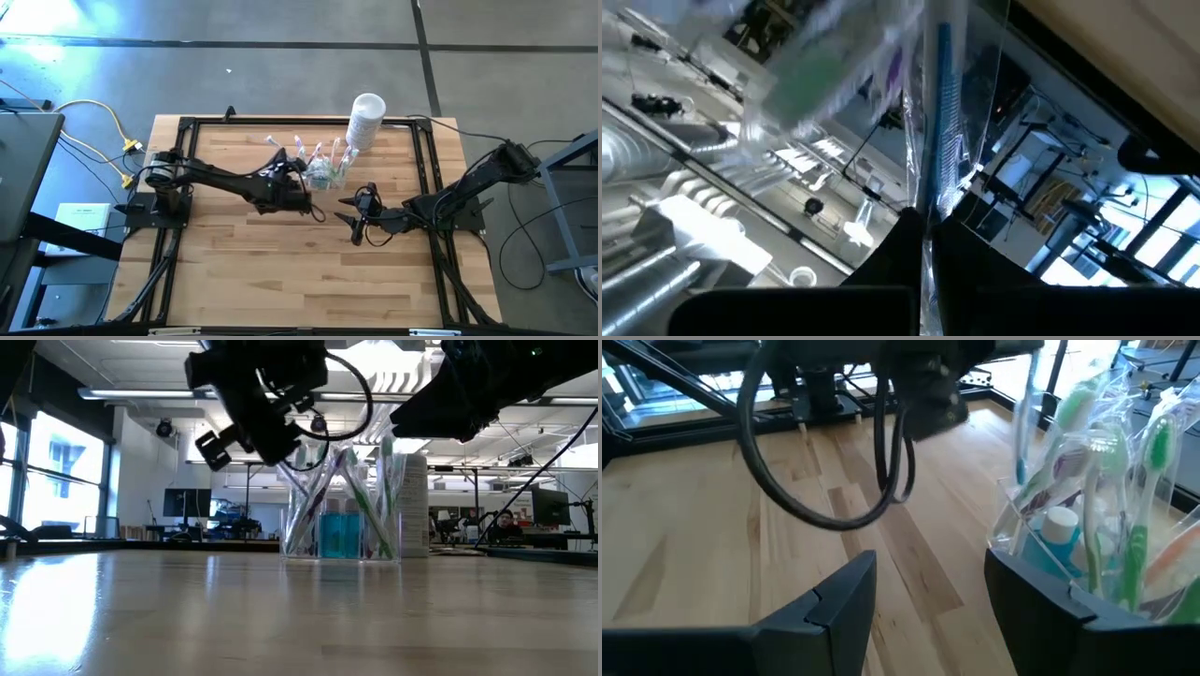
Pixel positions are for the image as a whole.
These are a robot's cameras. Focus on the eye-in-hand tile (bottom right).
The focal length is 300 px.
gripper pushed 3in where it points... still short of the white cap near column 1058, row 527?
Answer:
Yep.
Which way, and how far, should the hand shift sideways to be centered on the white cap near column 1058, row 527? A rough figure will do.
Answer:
Right by 10cm.
